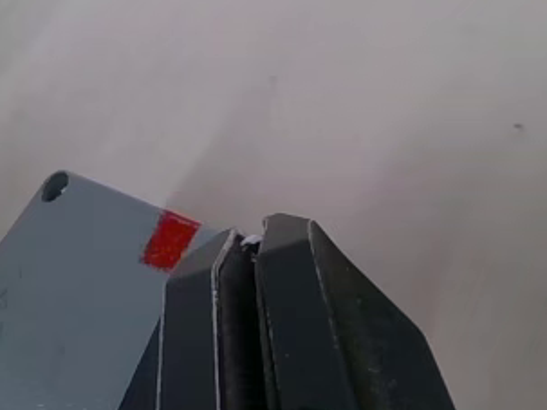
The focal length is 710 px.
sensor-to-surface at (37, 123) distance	23 cm
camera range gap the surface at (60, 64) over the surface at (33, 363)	13 cm
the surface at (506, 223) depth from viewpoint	15 cm
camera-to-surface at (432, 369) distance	7 cm
